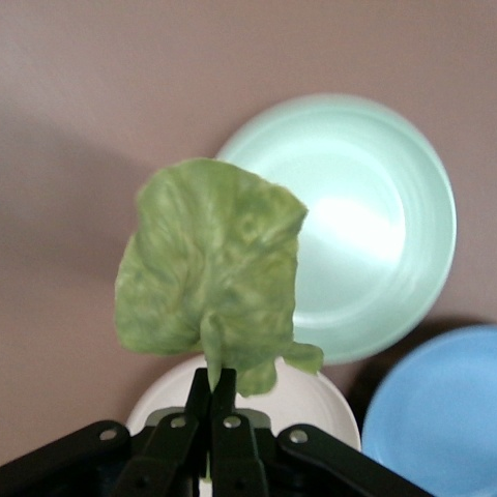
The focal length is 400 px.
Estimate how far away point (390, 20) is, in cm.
30.0
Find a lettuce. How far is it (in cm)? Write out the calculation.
Pixel: (206, 280)
Opposite edges: (207, 367), (255, 175)
Size in pixels = √((255 - 207)² + (367 - 175)²) = 198 px
Real size ≈ 6.8 cm
Distance = focal length · real size / size in pixels = 400 · 6.8 / 198 = 13.7 cm
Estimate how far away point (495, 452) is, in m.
0.358
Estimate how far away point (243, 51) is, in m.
0.298
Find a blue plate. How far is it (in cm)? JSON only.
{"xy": [468, 414], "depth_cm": 35.1}
